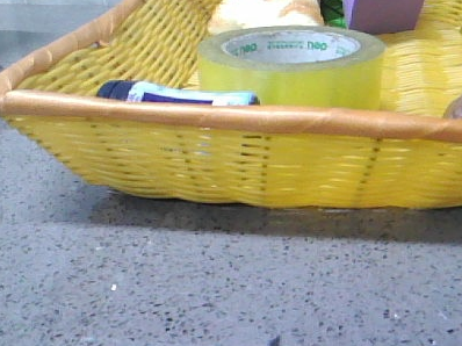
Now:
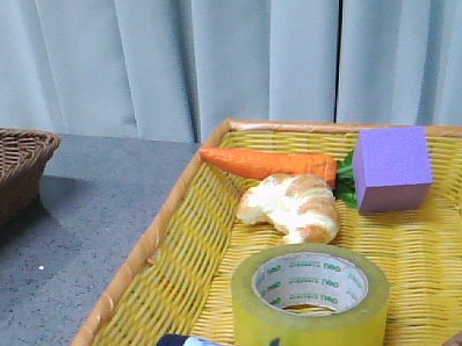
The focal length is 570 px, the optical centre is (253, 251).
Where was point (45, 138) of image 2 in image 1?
out of view
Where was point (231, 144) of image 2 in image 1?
out of view
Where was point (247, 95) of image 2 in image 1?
out of view
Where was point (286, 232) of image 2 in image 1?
hidden
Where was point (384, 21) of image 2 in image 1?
out of view
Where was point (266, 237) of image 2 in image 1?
hidden
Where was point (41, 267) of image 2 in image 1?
out of view
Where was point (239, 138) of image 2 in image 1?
out of view
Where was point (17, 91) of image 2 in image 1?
out of view
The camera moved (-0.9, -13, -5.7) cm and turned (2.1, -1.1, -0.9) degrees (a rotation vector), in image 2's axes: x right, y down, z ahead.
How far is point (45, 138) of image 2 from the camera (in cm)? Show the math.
Same point in image 1: out of view, so can't triangulate
Estimated depth: about 63.0 cm
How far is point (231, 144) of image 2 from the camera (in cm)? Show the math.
Same point in image 1: out of view, so can't triangulate
Estimated depth: about 59.7 cm
